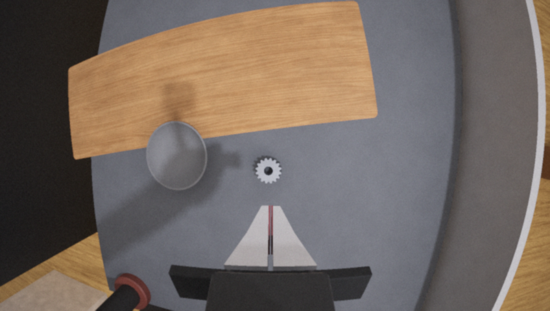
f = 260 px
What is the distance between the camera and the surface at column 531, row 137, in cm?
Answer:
22 cm
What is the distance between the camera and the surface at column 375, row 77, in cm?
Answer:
39 cm
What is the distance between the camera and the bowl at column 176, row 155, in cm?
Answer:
42 cm
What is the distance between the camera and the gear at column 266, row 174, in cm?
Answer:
40 cm
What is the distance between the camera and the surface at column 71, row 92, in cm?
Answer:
43 cm
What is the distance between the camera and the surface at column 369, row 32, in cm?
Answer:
38 cm
